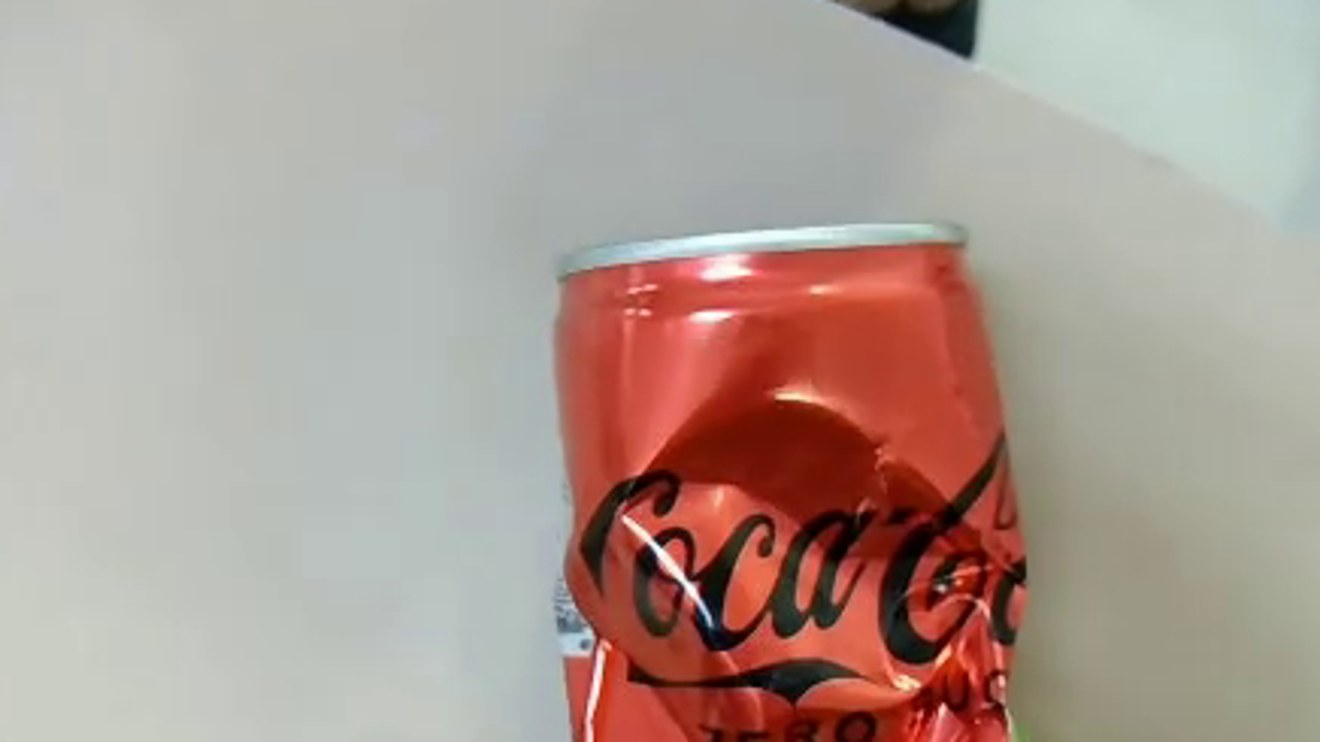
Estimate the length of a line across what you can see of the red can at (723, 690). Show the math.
Real size ≈ 4.4 cm
Endpoints: (570, 695), (1003, 681)
Apparent size = √((1003 − 570)² + (695 − 681)²) = 433 px
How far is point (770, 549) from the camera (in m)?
0.102
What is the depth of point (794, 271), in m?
0.103
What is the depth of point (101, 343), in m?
0.188
